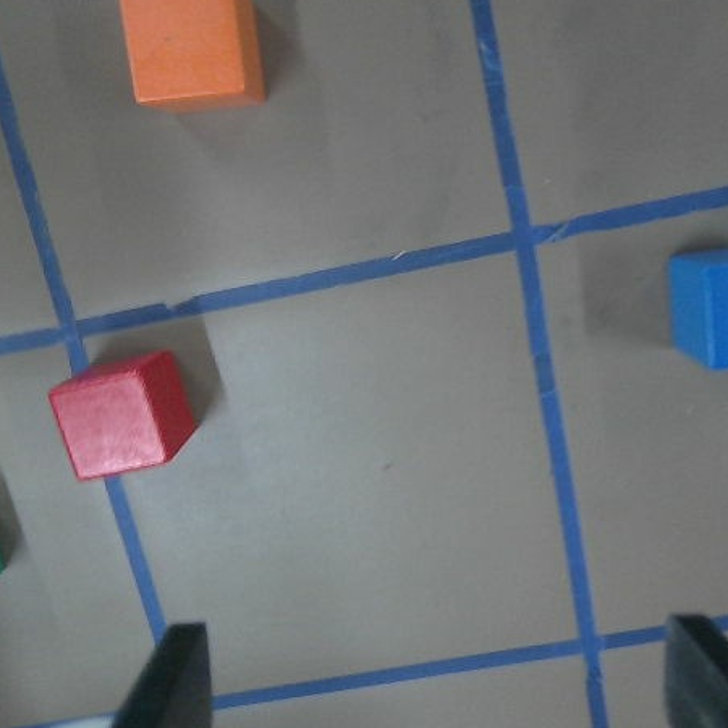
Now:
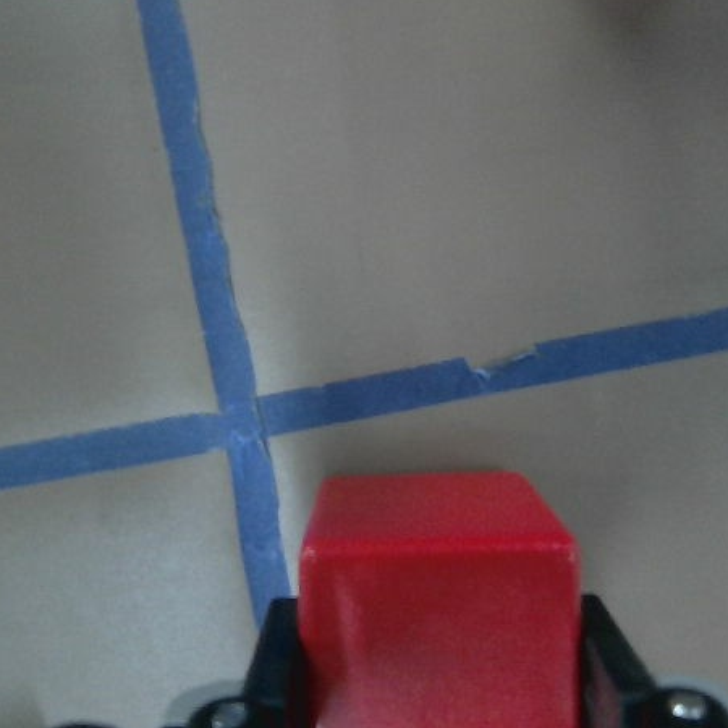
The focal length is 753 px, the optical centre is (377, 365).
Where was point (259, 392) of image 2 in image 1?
[77, 317]
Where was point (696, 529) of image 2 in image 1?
[273, 377]
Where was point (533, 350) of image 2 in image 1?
[192, 298]
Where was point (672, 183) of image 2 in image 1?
[249, 224]
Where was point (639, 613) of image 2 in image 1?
[252, 415]
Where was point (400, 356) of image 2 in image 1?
[136, 301]
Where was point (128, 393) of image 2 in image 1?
[20, 319]
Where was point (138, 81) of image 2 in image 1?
[12, 182]
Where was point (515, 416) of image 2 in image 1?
[189, 327]
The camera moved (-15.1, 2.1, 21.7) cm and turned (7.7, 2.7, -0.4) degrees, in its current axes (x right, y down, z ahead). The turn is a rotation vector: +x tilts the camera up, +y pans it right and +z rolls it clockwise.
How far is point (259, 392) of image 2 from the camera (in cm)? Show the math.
In image 1: (77, 317)
Lens distortion: small
Without the rotation = (77, 317) rotated by (-7.7, -2.7, 0.4) degrees = (35, 416)
Disparity in x = 35 − 259 = -224 px
Pixels from centre = 35 − 377 = -342 px
Depth = (focal length × move right − pixels from centre × move ahead) / disparity = (753 × (-15.1) − (-342) × 21.7) / (-224) = (-11370.3 − (-7421.4)) / (-224) = -3948.9 / (-224) = 17.6 cm
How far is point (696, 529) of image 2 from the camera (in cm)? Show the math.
In image 1: (273, 377)
Lens distortion: small
Without the rotation = (273, 377) rotated by (-7.7, -2.7, 0.4) degrees = (235, 479)
Disparity in x = 235 − 696 = -461 px
Pixels from centre = 235 − 377 = -142 px
Depth = (focal length × move right − pixels from centre × move ahead) / disparity = (753 × (-15.1) − (-142) × 21.7) / (-461) = (-11370.3 − (-3081.4)) / (-461) = -8288.9 / (-461) = 18.0 cm
